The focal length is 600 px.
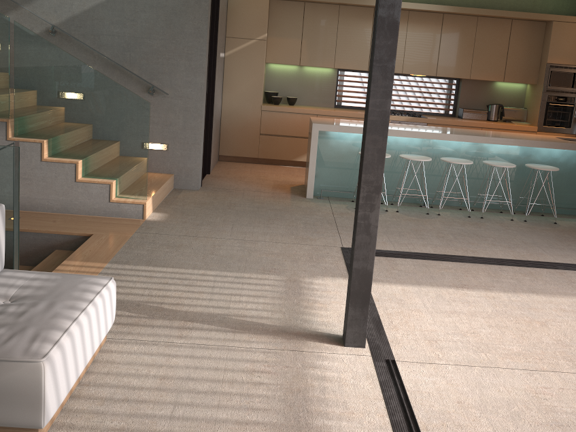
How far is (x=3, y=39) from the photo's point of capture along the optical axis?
17.8 feet

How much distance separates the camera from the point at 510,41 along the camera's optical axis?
8.90 m

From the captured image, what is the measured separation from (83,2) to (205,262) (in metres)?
3.70

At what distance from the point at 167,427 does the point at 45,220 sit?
3375mm

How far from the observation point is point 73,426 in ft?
8.78

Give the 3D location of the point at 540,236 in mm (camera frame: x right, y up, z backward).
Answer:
(2644, -211, -6309)

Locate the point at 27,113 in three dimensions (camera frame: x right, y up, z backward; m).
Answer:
(-2.45, 0.96, -5.61)

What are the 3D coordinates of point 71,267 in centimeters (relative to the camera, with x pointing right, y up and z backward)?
(-158, -37, -445)

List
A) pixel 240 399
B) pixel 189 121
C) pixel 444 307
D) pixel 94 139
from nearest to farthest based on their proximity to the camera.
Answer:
pixel 240 399 < pixel 444 307 < pixel 94 139 < pixel 189 121

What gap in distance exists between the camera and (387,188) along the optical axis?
7331 mm

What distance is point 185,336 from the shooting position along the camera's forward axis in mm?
3550

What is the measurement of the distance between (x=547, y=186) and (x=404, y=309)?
3697 millimetres

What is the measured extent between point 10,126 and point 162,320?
298 cm

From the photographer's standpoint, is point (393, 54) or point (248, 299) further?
point (248, 299)

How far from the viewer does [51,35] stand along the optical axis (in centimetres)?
670

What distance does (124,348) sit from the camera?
3358mm

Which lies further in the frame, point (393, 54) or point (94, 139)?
point (94, 139)

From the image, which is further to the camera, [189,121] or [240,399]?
[189,121]

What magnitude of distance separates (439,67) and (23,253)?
6.45 m

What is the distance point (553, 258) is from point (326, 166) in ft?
9.15

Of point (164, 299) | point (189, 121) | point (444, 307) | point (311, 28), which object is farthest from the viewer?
point (311, 28)

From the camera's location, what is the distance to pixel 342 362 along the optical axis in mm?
3394

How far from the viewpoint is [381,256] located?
5.31m
